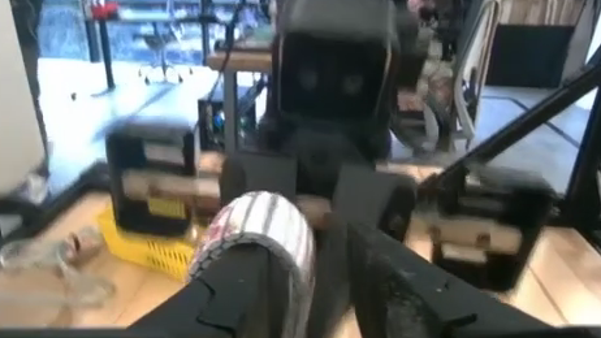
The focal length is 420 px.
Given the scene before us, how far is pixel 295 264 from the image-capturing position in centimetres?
9.4

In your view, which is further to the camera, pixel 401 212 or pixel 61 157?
pixel 61 157

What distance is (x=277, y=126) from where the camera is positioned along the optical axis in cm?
18.9

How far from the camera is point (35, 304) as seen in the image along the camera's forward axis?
375 millimetres

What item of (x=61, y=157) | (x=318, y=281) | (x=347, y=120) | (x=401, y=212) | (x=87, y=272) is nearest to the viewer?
(x=318, y=281)

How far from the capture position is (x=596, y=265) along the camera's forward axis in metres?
0.531

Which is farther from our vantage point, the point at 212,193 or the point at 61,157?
the point at 61,157

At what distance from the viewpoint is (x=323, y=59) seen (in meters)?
0.171

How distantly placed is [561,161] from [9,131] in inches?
134.71

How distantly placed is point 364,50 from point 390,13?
23 millimetres

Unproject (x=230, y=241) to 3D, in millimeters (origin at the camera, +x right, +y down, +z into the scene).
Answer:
(-15, 16, 91)

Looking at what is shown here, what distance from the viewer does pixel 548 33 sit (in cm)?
438.4

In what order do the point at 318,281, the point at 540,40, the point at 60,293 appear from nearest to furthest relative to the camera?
1. the point at 318,281
2. the point at 60,293
3. the point at 540,40

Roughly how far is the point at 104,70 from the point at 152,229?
4942mm

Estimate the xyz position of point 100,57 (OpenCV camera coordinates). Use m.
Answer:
(-2.190, -1.218, 4.460)

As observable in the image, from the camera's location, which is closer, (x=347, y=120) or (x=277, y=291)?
(x=277, y=291)

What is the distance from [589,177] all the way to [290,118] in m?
0.546

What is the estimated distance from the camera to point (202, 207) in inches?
7.45

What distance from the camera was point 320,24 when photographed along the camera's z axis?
0.165m

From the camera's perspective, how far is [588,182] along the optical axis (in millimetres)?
577

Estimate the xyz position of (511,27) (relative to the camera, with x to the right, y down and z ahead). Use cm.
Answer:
(212.5, -142.4, 434.7)

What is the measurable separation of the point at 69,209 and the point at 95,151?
2624 mm

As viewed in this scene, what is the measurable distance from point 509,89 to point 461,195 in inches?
195.28
